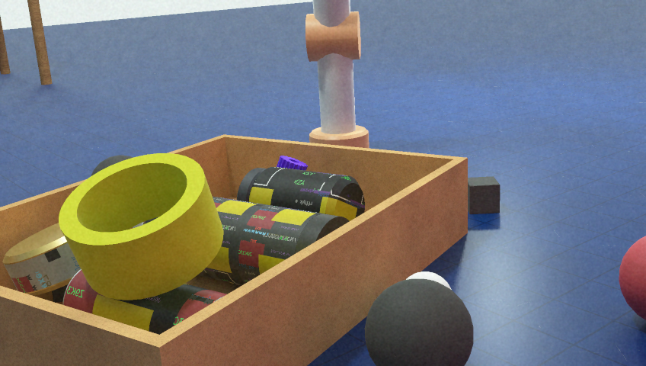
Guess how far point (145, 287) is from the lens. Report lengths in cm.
Around 47.1 cm
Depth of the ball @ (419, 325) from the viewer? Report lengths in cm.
Around 41.9 cm
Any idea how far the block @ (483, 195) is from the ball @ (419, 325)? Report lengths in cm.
Around 35.4 cm
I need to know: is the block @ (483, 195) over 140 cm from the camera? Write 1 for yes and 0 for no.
0
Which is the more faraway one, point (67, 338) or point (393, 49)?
Point (393, 49)
